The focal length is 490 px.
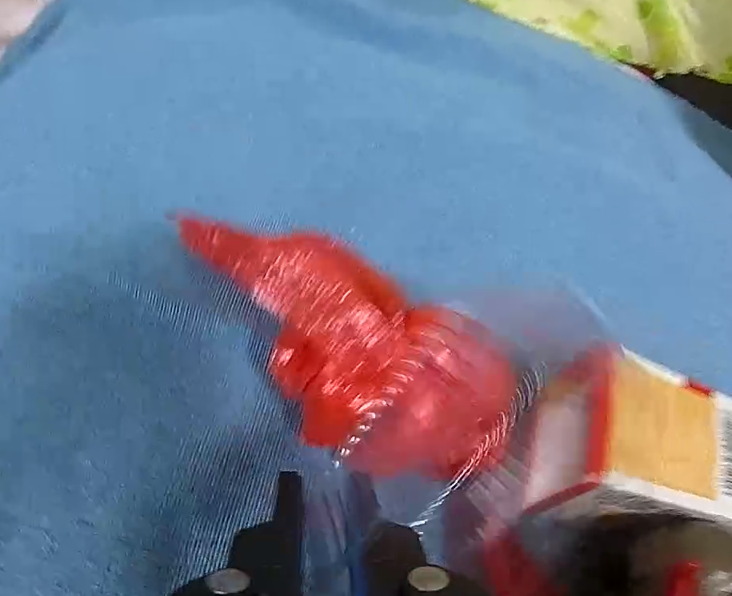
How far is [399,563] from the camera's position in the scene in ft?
0.275

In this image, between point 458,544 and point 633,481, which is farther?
point 458,544

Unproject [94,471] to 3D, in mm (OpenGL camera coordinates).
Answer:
(-86, -54, -132)

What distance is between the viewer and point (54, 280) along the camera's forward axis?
16.9cm

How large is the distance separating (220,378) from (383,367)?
0.060m

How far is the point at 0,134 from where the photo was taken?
8.46 inches

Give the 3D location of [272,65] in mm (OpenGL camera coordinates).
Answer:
(-56, 152, -290)

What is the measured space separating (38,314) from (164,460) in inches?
3.14

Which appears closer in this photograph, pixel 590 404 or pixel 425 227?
pixel 590 404

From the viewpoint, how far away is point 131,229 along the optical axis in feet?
0.630

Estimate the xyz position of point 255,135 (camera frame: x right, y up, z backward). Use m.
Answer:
(-0.055, 0.086, -0.243)

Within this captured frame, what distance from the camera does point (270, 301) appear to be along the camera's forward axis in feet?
0.457

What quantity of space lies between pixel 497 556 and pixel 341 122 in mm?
226

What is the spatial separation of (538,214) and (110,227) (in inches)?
8.33

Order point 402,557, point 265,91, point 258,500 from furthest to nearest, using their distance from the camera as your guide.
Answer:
1. point 265,91
2. point 258,500
3. point 402,557

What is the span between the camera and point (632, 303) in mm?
231

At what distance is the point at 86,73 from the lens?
0.852 ft

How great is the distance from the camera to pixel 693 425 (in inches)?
5.25

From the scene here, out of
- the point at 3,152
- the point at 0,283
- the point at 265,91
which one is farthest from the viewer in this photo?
the point at 265,91

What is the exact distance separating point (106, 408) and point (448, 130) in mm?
237

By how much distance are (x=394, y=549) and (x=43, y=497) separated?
0.115 metres

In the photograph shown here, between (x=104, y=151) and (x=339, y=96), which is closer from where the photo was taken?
(x=104, y=151)

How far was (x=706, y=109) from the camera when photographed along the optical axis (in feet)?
1.970
